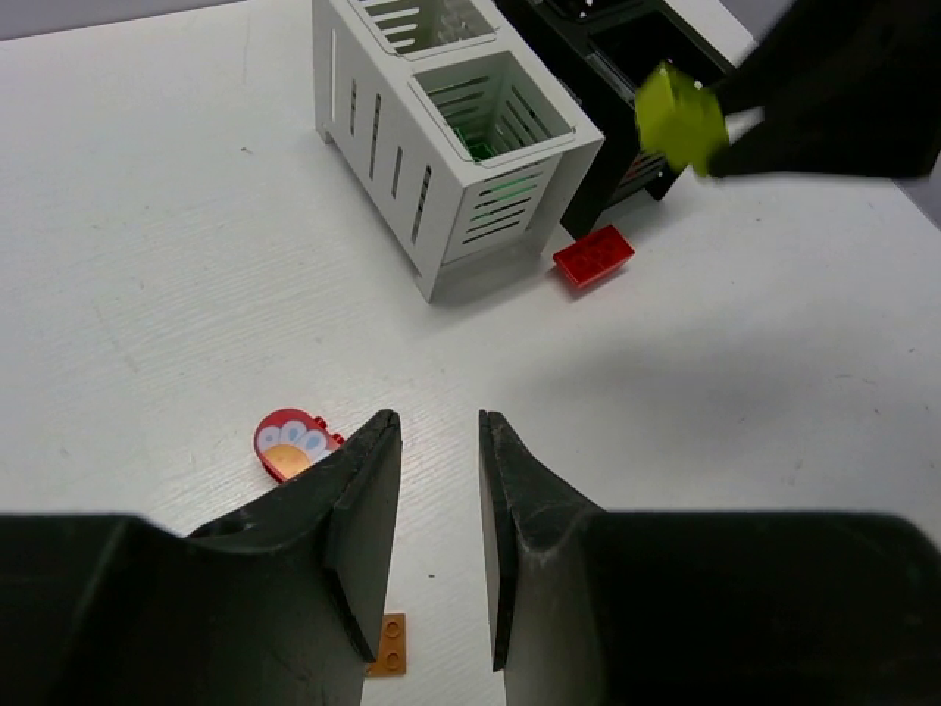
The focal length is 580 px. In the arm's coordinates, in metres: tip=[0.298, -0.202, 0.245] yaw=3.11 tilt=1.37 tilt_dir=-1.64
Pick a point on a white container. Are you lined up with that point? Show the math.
White container: at (413, 74)
Going straight down, the gripper lands at: (373, 558)
Error right in the image ≈ -0.006 m, ignoring height (the point only appears right of the landing spot because of the viewpoint)
Error up in the image ≈ 0.258 m
Image right, in the arm's axes = (cos(yaw), sin(yaw)) = (cos(3.11), sin(3.11)) = (-1.000, 0.032)
Image up, in the arm's axes = (-sin(yaw), cos(yaw)) = (-0.032, -1.000)
Move = error right × image right + error up × image up = -0.006 × (-1.000, 0.032) + 0.258 × (-0.032, -1.000) = (-0.002, -0.258) m
Goal = tip + move = (0.298, -0.202) + (-0.002, -0.258) = (0.296, -0.460) m
Length of the move = √((-0.002)² + (-0.258)²) = 0.258 m
Lined up (within 0.02 m)? 0.258 ≥ 0.02, so no
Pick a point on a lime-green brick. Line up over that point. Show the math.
Lime-green brick: at (681, 121)
Going straight down, the gripper lands at: (373, 558)
Error right in the image ≈ 0.108 m
Error up in the image ≈ 0.157 m
Image right, in the arm's axes = (cos(yaw), sin(yaw)) = (cos(3.11), sin(3.11)) = (-1.000, 0.032)
Image up, in the arm's axes = (-sin(yaw), cos(yaw)) = (-0.032, -1.000)
Move = error right × image right + error up × image up = 0.108 × (-1.000, 0.032) + 0.157 × (-0.032, -1.000) = (-0.113, -0.154) m
Goal = tip + move = (0.298, -0.202) + (-0.113, -0.154) = (0.185, -0.356) m
Length of the move = √((-0.113)² + (-0.154)²) = 0.191 m
Lined up to begin with (within 0.02 m)? 0.191 ≥ 0.02, so no
